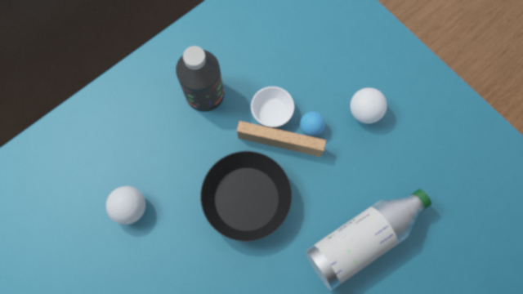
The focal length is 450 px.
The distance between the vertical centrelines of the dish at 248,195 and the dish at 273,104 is 6.0in.
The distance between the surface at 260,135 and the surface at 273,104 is 3.1in.
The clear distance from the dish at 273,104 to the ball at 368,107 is 3.6in.
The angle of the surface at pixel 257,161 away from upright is 29 deg.
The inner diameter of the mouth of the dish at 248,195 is 5.3in.
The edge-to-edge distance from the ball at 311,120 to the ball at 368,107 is 1.8in.
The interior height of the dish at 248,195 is 1.3in.
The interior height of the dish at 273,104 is 1.0in.
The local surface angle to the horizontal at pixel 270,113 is 0 deg.
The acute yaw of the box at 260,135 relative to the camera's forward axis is 78 deg.
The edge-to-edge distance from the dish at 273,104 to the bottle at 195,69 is 2.0in.
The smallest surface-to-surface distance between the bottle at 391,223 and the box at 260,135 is 4.3in.
